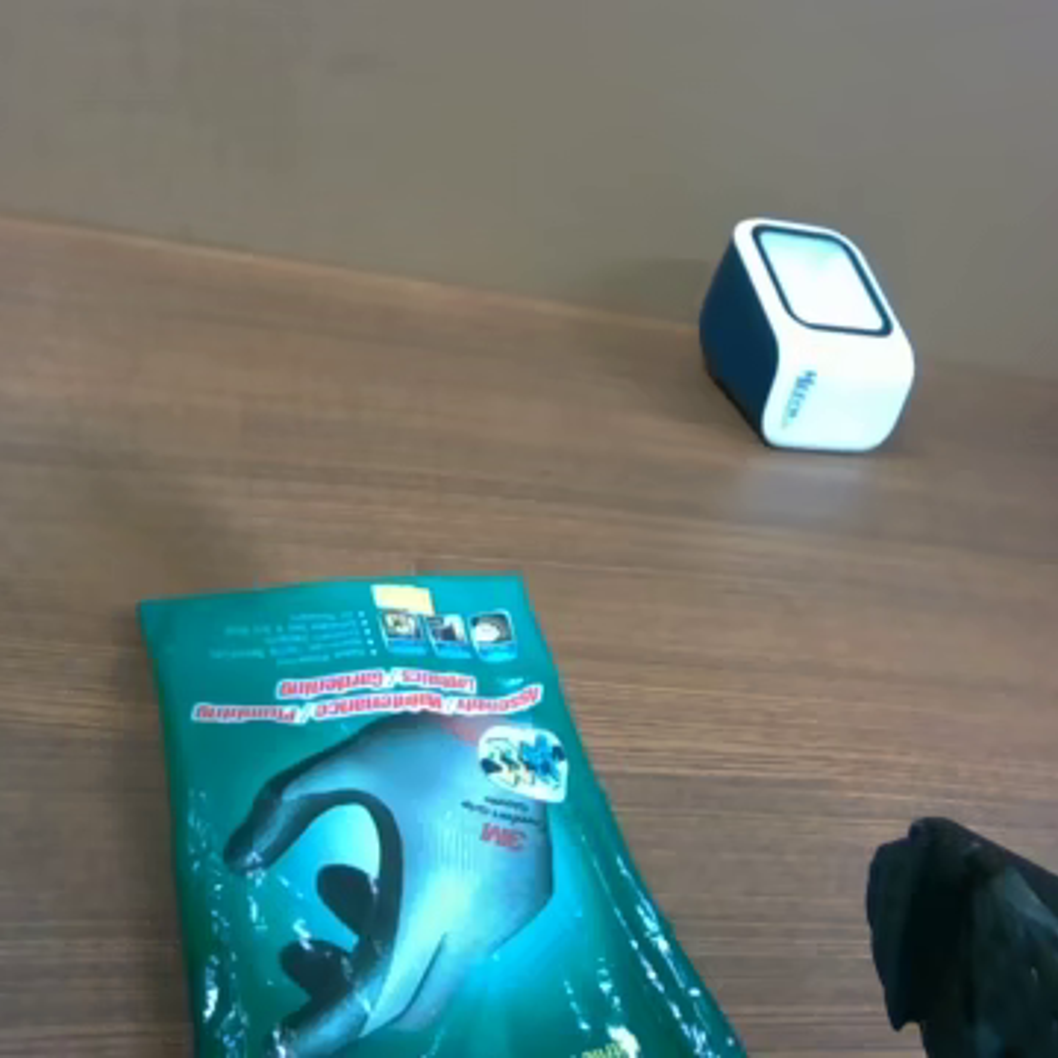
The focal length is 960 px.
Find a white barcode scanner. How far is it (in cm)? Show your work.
Position in the image: (803, 336)
Endpoints: (700, 320), (912, 355)
Apparent span = sqrt((912 - 700)**2 + (355 - 320)**2) = 215 px
Actual span ~ 12.1 cm
Distance = focal length * actual span / apparent span = 960 * 12.1 / 215 = 54.0 cm
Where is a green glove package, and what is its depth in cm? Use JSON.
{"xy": [424, 921], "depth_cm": 24.5}
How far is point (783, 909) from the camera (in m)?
0.292
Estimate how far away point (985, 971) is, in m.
0.082
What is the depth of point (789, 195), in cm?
60.5
